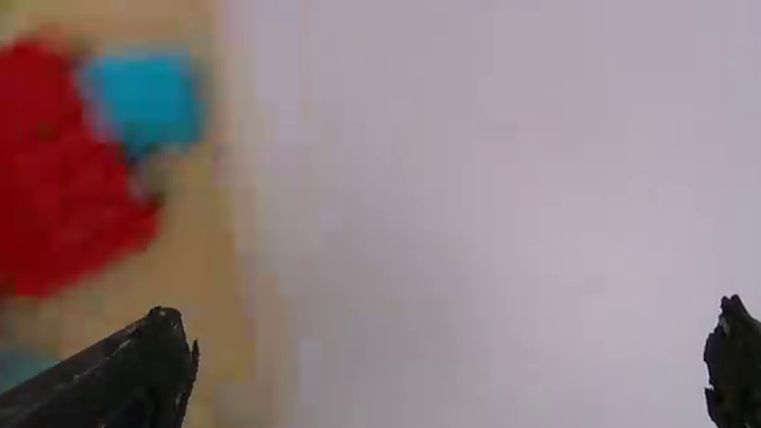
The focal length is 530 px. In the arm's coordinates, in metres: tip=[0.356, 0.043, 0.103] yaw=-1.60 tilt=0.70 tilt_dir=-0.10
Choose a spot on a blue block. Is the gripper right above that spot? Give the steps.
Blue block: at (145, 101)
Where the gripper would land: (426, 306)
Offset right in the picture ≈ -0.113 m
Offset up in the picture ≈ 0.081 m
Picture right, in the arm's axes = (cos(yaw), sin(yaw)) = (cos(-1.60), sin(-1.60)) = (-0.029, -1.000)
Picture up, in the arm's axes = (-sin(yaw), cos(yaw)) = (1.000, -0.029)
Move = offset right × picture right + offset up × picture up = -0.113 × (-0.029, -1.000) + 0.081 × (1.000, -0.029) = (0.084, 0.111) m
Target = tip + move = (0.356, 0.043) + (0.084, 0.111) = (0.440, 0.154) m
Distance to move = √(0.084² + 0.111²) = 0.139 m
Lined up (within 0.02 m)? 0.139 ≥ 0.02, so no
